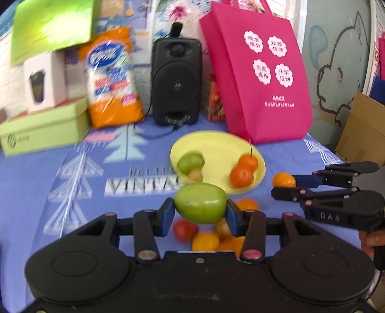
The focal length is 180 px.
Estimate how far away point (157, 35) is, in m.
0.426
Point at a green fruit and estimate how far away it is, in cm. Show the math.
Position in the image: (200, 203)
Opposite edges: (200, 181), (200, 225)
Span in pixels = 225 - 181 = 44 px
Real span ≈ 3.5 cm
Distance from the camera = focal length * real span / span in pixels = 180 * 3.5 / 44 = 14.3 cm
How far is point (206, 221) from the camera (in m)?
0.132
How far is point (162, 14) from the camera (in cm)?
39.0
